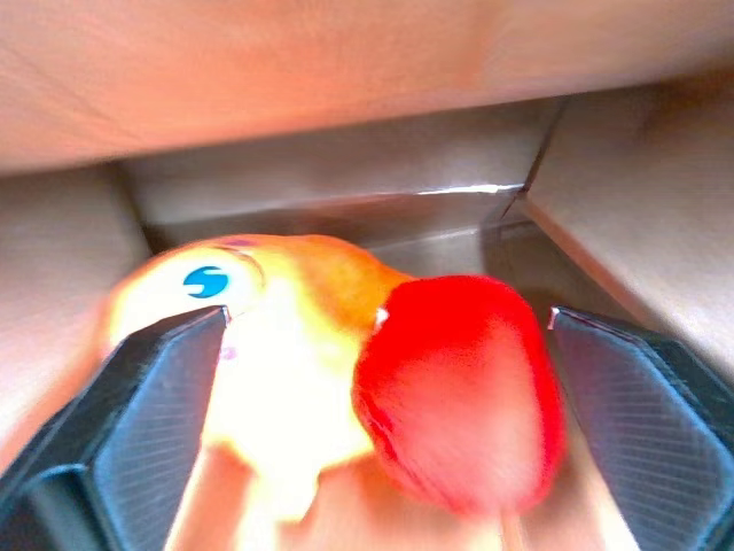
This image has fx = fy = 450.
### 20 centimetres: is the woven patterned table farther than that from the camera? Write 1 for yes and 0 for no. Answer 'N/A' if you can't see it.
N/A

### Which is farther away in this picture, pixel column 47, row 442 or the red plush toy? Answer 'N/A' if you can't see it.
the red plush toy

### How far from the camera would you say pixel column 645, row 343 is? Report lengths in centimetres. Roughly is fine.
8 centimetres

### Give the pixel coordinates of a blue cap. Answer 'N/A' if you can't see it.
N/A

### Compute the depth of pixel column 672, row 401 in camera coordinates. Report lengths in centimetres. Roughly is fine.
7 centimetres

